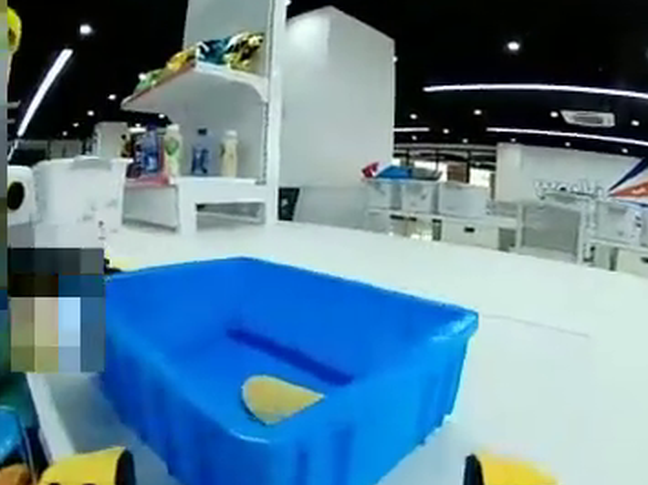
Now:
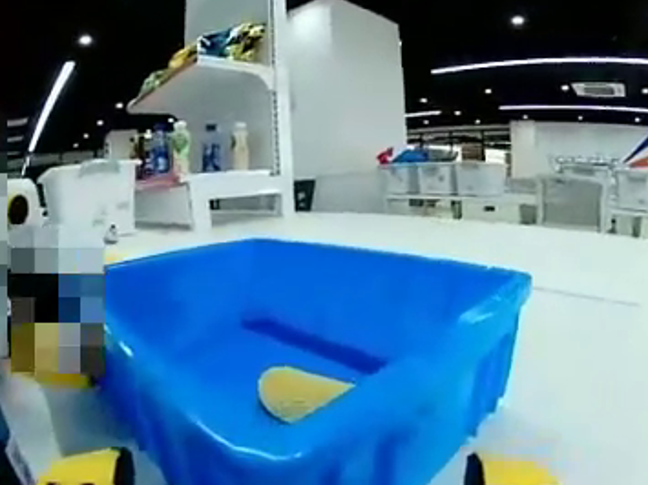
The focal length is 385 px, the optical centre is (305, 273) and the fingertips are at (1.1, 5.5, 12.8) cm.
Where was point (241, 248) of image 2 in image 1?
[228, 266]
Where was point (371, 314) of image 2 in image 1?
[341, 335]
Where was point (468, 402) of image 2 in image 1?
[418, 416]
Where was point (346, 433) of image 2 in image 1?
[316, 435]
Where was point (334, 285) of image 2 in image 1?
[311, 307]
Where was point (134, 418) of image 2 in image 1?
[139, 411]
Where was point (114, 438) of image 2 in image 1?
[116, 432]
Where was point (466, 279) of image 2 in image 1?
[422, 313]
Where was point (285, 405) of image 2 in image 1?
[265, 410]
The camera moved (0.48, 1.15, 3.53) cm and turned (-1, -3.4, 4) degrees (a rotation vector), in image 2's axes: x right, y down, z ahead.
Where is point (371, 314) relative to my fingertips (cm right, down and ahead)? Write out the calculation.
In image 1: (341, 335)
Lens distortion: too large to triangulate
Estimated depth ~ 23.8 cm
Right of the camera = (x - centre x) * depth / focal length = (371 - 305) * 23.8 / 385 = 4.1 cm
Down from the camera = (y - centre y) * depth / focal length = (314 - 273) * 23.8 / 385 = 2.5 cm
Offset = (right, down, depth) - fingertips = (4.1, 2.5, 23.8) - (1.1, 5.5, 12.8) = (3.0, -3.0, 11.0) cm
Is that point where the fingertips would close? no
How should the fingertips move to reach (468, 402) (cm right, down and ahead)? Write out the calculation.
In image 1: (418, 416)
Lens distortion: too large to triangulate
Estimated depth ~ 13.7 cm
Right of the camera ~ 6.4 cm
Down from the camera ~ 5.1 cm
Offset = (right, down, depth) - fingertips = (6.4, 5.1, 13.7) - (1.1, 5.5, 12.8) = (5.3, -0.4, 0.9) cm
Is that point where the fingertips would close? no
